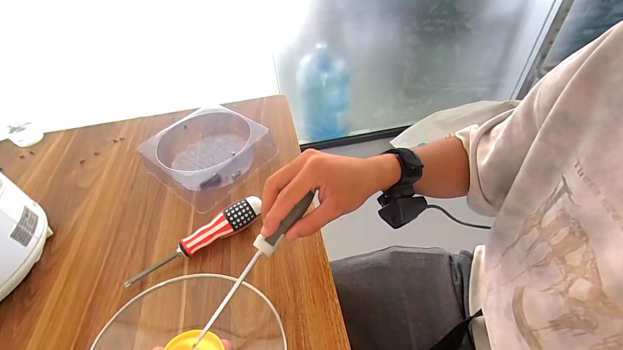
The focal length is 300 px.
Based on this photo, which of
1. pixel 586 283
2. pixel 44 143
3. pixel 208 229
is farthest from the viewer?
pixel 44 143

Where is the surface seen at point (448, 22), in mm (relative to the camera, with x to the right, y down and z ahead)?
(594, -661, 1286)

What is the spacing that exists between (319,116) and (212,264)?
3.773 ft

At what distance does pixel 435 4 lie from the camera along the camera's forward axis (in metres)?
1.203

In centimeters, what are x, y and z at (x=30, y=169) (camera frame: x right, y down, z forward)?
(-51.3, -1.0, 54.1)

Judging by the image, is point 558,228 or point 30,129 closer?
point 558,228

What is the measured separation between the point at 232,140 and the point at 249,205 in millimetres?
204

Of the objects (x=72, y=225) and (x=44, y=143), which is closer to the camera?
(x=72, y=225)

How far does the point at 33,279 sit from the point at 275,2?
0.970m

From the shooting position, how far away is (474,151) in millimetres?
383

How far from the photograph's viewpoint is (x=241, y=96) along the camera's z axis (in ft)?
5.128

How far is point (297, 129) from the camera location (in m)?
1.651

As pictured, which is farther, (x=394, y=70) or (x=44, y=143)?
(x=394, y=70)

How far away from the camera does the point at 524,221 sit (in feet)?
1.084

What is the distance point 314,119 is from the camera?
145.6 cm

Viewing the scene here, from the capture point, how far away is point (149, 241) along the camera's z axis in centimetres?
40.9

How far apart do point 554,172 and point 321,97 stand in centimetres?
120.7

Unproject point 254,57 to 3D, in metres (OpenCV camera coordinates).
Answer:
(-0.260, -0.533, 1.350)

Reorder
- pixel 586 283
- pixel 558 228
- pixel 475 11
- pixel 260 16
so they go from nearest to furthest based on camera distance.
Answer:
pixel 586 283 < pixel 558 228 < pixel 260 16 < pixel 475 11

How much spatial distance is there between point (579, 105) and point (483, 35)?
1.436 meters

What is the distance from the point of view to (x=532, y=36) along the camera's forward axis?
4.596 feet

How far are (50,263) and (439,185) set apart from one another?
0.543m

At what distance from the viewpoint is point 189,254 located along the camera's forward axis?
375mm
